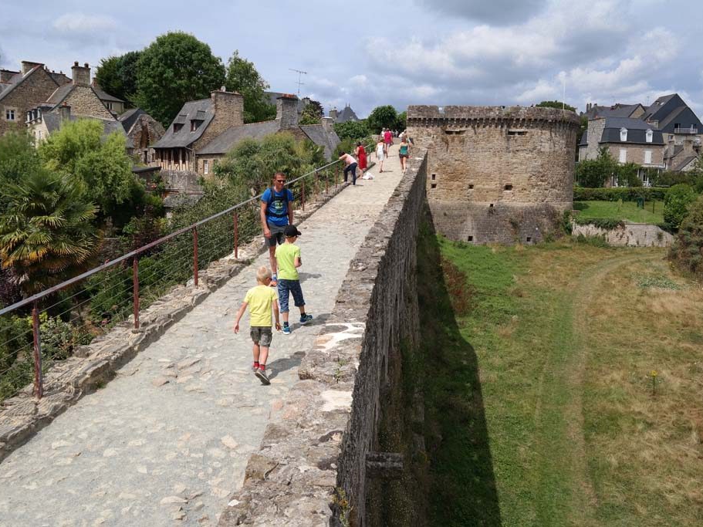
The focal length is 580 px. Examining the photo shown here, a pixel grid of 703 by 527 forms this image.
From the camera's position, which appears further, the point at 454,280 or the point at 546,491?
the point at 454,280

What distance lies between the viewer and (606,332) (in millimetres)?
19767

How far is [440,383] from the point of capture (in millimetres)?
14465

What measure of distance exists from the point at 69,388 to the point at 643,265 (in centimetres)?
2697

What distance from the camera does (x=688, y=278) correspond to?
2519 cm

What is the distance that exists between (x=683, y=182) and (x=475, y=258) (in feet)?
91.9

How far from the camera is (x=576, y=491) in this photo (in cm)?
1177

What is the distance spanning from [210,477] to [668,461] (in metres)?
11.8

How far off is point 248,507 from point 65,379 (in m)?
3.44

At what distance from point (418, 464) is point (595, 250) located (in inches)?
882

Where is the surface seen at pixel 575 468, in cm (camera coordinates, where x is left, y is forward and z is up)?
(-480, 1248, -441)

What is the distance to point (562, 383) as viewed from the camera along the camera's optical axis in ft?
53.1

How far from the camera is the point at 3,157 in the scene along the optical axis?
103 ft

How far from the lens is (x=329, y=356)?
16.7ft

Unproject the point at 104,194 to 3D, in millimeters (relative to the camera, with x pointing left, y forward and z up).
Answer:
(12859, 30225, 3617)

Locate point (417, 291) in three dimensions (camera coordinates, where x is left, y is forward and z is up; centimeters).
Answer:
(-192, 1682, -80)

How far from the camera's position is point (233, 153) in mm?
28676

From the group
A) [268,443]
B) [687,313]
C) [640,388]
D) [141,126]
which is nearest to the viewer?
[268,443]

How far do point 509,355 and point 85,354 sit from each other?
1355 cm

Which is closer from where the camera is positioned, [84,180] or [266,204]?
[266,204]

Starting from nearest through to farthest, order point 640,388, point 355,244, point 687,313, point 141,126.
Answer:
point 355,244 → point 640,388 → point 687,313 → point 141,126

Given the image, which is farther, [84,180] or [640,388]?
[84,180]

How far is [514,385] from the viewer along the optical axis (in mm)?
15727
